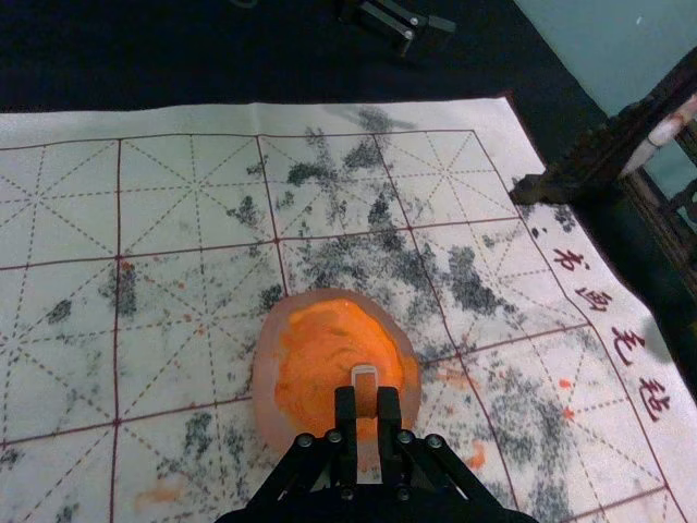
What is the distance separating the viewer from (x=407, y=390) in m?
0.236

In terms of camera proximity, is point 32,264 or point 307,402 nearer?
point 307,402

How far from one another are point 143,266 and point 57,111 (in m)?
0.152

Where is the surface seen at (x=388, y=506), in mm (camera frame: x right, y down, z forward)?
(10, 56, 98)

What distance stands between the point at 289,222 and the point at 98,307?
128 millimetres

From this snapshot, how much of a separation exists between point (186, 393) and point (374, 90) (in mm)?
302

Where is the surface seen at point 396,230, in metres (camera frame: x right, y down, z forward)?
(0.037, -0.023, 0.314)

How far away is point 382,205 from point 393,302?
0.081m

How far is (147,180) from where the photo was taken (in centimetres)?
29.6

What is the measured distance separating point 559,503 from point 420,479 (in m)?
0.159

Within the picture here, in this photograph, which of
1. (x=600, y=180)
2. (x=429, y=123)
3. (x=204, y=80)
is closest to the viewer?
(x=600, y=180)

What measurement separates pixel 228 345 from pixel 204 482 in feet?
0.233

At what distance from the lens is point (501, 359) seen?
0.883 ft

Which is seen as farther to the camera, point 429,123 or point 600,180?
point 429,123

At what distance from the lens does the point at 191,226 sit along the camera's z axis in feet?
0.931

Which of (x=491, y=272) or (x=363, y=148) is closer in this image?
(x=491, y=272)

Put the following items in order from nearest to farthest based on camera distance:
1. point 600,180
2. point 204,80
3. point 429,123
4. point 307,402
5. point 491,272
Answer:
point 307,402, point 491,272, point 600,180, point 204,80, point 429,123

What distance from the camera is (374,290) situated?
0.284 m

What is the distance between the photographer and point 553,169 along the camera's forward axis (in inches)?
12.81

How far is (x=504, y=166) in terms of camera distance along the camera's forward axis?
1.217ft

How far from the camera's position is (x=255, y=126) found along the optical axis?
0.341 m

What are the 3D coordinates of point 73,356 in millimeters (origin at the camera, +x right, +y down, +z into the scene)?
(-146, 51, 228)

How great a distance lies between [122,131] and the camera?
0.314m
